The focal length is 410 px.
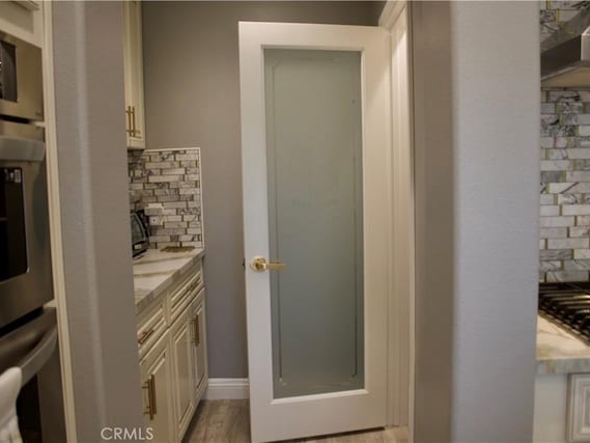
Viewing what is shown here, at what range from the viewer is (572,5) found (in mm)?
1479

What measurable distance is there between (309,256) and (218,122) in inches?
39.1

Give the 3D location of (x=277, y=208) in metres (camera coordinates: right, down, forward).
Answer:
(-0.09, -0.07, 2.03)

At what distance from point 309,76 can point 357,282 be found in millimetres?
1048

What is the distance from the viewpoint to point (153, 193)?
8.26 feet

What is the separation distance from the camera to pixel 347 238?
2.09m

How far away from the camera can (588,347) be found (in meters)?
1.02

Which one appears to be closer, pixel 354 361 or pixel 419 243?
pixel 419 243

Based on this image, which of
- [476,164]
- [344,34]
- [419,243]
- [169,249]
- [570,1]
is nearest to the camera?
[476,164]

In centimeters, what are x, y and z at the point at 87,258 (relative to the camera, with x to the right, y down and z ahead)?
(-51, 9, 103)

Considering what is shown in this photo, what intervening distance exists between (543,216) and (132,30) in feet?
7.14

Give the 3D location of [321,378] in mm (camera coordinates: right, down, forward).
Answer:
(140, 807, 2135)

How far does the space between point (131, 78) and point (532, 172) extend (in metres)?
2.03

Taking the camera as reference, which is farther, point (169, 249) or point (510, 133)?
point (169, 249)

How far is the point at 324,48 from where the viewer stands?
194 centimetres

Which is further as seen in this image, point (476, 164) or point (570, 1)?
point (570, 1)

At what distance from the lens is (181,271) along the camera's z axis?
198cm

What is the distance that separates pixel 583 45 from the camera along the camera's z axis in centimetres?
111

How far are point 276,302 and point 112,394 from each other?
105cm

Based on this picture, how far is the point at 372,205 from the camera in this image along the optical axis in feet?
6.62

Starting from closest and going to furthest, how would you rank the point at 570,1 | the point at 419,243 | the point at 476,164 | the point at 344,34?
the point at 476,164, the point at 419,243, the point at 570,1, the point at 344,34

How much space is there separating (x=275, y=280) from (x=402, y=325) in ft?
2.20

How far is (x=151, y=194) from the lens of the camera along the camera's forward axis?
8.27 ft
